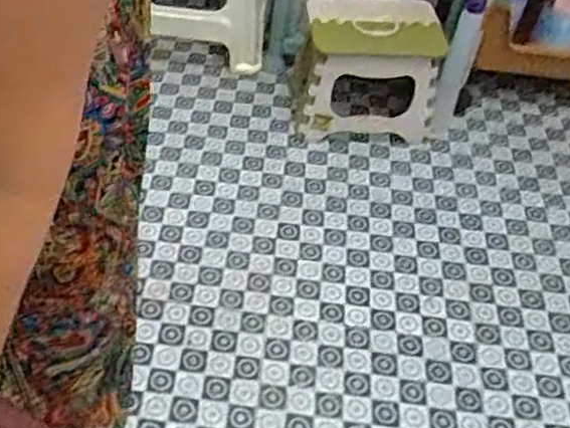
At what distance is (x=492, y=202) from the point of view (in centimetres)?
126.1

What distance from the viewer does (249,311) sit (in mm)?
1037

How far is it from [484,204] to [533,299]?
0.202 m

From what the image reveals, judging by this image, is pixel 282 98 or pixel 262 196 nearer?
pixel 262 196

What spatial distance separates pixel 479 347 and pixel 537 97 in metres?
0.617

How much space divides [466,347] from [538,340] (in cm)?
11.2

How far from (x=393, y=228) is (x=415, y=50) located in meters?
0.328

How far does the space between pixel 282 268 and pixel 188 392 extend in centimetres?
25.8

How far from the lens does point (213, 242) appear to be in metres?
1.130

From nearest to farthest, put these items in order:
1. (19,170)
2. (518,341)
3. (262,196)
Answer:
(19,170) → (518,341) → (262,196)

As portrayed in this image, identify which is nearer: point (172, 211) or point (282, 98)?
point (172, 211)

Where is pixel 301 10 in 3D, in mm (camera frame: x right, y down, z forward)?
(30, -392, 1356)

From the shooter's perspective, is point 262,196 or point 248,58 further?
point 248,58

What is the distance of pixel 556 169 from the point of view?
1.339 m

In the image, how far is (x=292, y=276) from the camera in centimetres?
109.3

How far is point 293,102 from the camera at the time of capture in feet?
4.386

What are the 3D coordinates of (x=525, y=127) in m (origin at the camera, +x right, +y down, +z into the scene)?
(0.451, -0.164, 1.367)

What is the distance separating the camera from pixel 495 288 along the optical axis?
1121 mm

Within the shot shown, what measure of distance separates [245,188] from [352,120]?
27.1 centimetres

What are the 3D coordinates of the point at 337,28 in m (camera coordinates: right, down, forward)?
(0.090, -0.325, 1.240)

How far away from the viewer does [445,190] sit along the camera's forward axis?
1.274 m

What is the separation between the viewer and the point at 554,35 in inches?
55.92

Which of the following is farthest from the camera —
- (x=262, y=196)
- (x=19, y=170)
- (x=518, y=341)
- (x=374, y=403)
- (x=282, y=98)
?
(x=282, y=98)
